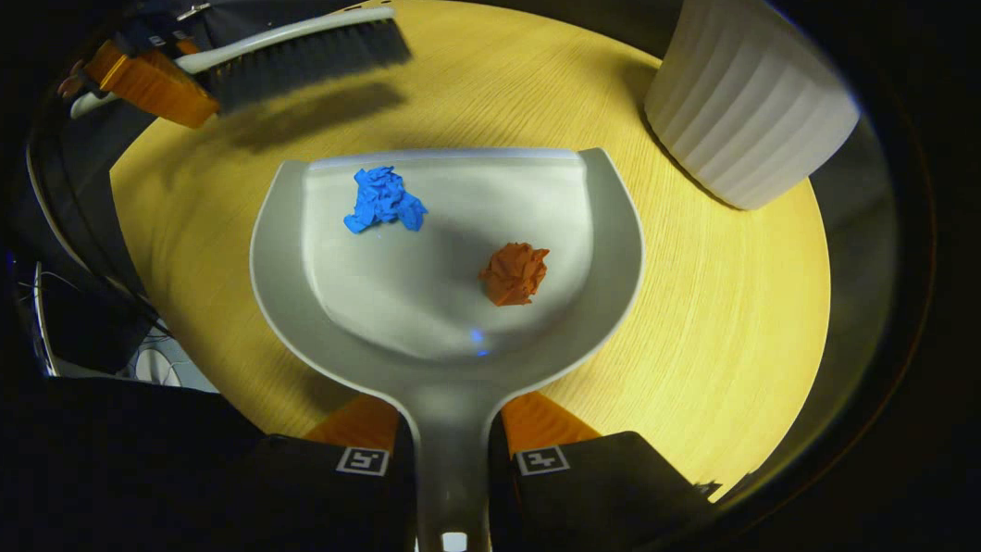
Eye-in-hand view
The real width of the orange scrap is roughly 1.1 inches.
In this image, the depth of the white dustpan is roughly 5.9 inches.
